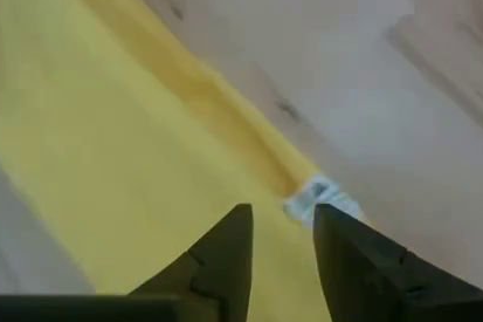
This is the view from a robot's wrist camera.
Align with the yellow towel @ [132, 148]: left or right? left
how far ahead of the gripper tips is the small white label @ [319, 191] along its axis 0.044m
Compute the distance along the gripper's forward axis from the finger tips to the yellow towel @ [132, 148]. 0.066m
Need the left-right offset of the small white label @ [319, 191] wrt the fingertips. right: 0.019m
